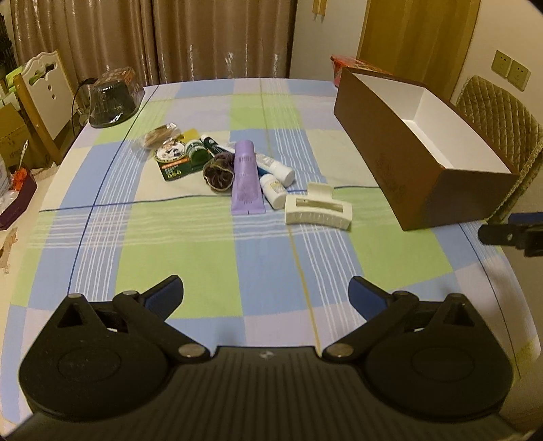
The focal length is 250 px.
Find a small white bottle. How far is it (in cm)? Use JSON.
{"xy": [274, 190], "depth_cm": 31.8}
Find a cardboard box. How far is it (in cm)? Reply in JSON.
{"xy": [436, 170], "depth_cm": 23.7}
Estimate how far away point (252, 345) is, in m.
0.22
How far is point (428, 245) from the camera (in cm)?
30.2
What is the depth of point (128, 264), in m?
0.26
